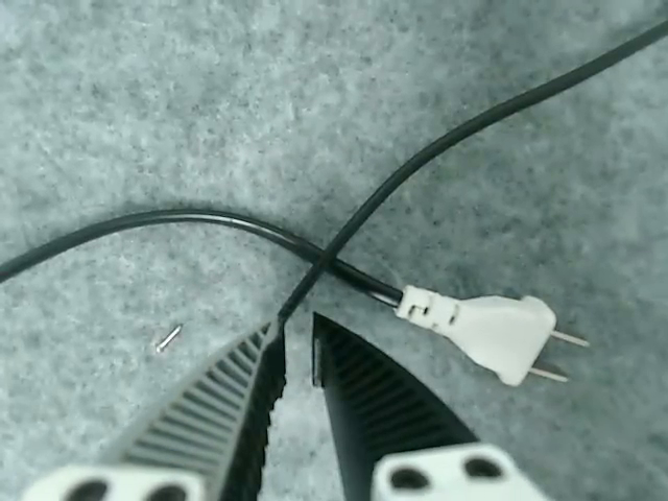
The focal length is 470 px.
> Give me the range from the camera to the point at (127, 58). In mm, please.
104
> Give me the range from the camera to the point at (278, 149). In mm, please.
110
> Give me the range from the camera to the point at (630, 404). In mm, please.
131
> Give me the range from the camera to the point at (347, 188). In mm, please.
112
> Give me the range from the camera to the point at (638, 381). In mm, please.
128
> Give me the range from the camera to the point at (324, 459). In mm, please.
130
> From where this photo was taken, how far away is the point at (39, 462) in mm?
134
